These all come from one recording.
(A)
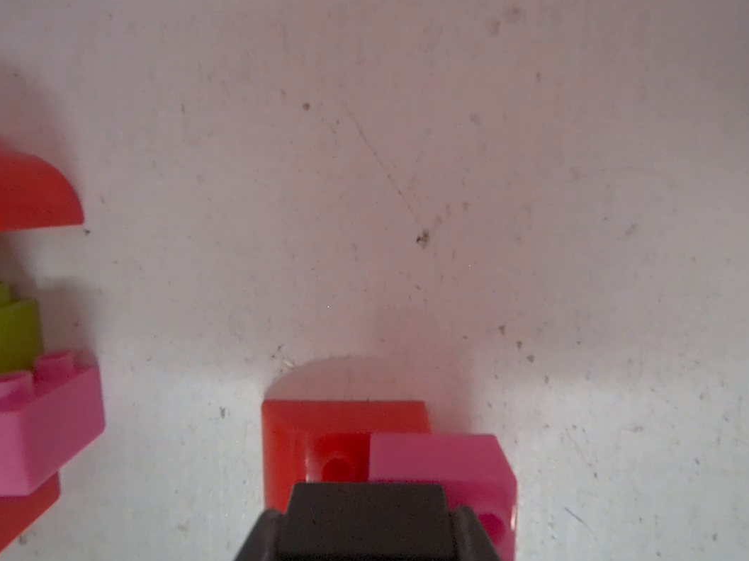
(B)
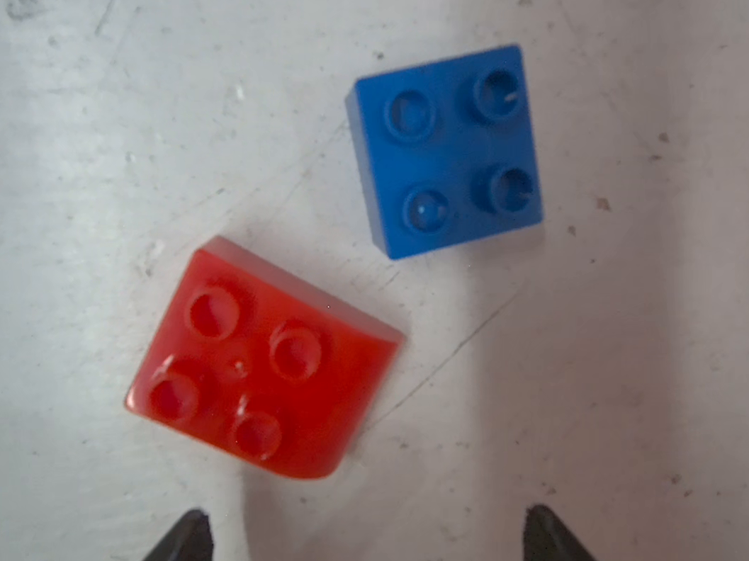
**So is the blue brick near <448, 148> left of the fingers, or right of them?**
right

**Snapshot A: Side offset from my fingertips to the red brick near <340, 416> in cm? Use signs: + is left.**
+1.0

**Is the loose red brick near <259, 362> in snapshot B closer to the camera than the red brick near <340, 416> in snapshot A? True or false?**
True

